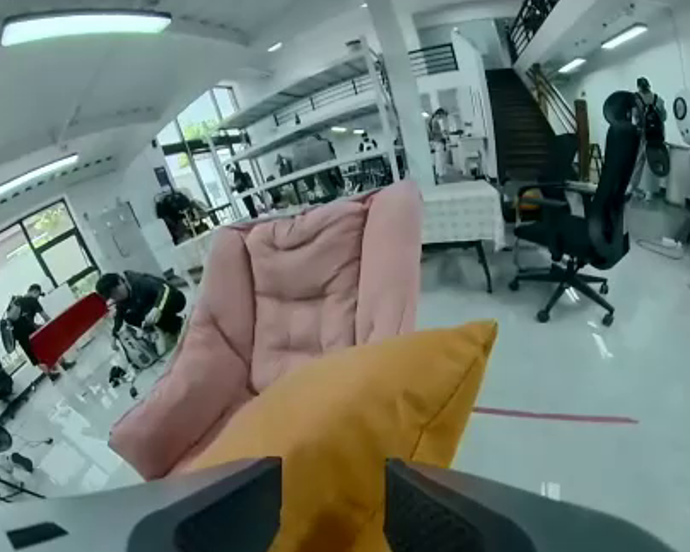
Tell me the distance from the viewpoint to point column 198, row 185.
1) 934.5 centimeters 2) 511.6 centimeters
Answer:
2)
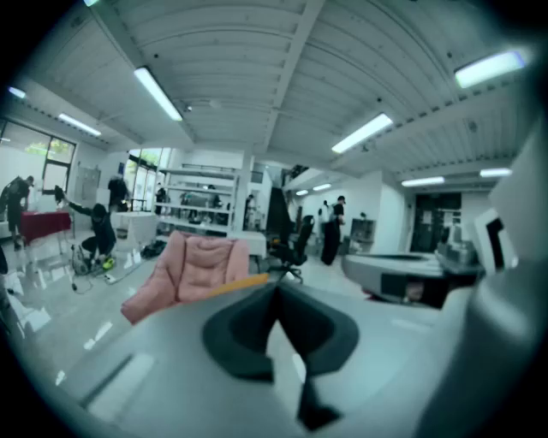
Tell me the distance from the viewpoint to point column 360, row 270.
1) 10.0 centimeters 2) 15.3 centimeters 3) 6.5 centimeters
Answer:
1)
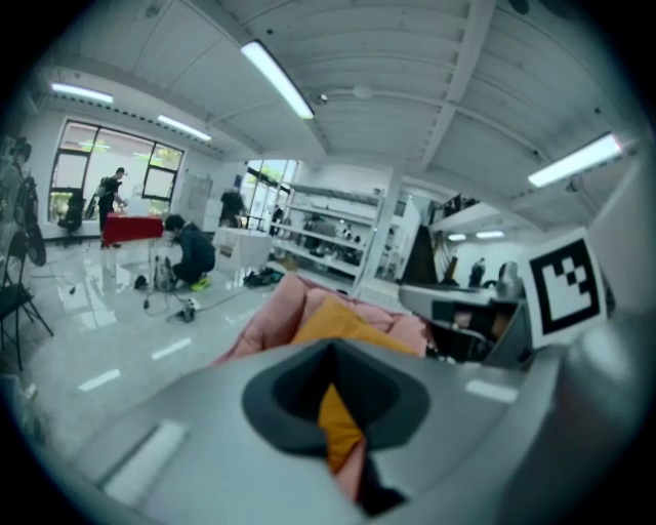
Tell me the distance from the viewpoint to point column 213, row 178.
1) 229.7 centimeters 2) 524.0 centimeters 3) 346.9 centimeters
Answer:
3)
